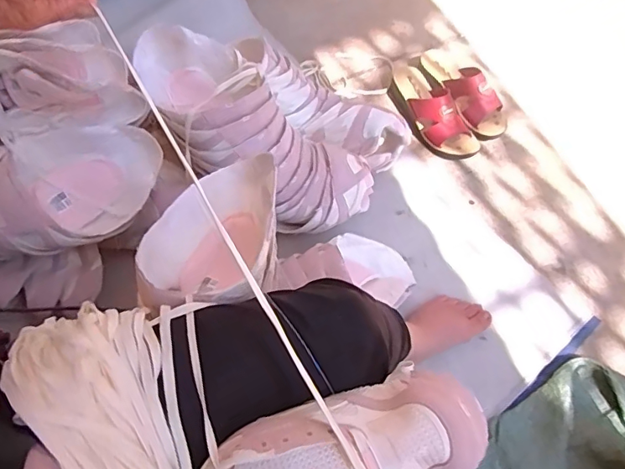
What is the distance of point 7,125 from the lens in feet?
2.152

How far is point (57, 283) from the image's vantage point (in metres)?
0.692

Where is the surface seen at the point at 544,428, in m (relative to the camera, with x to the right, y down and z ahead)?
(0.351, 0.294, 0.756)

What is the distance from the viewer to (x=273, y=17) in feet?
3.641

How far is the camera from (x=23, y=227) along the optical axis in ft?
1.992

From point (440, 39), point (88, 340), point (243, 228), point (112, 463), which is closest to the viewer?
point (112, 463)

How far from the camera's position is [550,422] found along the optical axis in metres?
0.759

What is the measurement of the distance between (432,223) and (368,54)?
1.338ft

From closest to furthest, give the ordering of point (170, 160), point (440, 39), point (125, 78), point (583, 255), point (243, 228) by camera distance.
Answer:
point (243, 228) → point (125, 78) → point (170, 160) → point (583, 255) → point (440, 39)

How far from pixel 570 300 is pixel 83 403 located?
2.633ft

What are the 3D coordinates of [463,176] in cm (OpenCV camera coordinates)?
(28.6, -10.9, 95.2)

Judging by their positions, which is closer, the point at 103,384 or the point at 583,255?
the point at 103,384

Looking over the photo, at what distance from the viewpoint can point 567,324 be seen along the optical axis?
2.765ft

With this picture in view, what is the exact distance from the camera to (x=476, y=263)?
2.879 feet

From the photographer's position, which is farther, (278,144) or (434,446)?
(278,144)

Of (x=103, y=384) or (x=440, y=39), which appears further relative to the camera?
(x=440, y=39)

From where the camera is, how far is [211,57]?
729 mm

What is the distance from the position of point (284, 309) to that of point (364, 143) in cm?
46.4

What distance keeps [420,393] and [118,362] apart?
226mm

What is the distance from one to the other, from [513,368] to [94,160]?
716mm

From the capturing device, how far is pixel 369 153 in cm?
82.7

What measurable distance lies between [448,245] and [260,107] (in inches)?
16.53

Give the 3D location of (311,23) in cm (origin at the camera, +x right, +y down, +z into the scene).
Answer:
(-0.3, -46.6, 110.2)
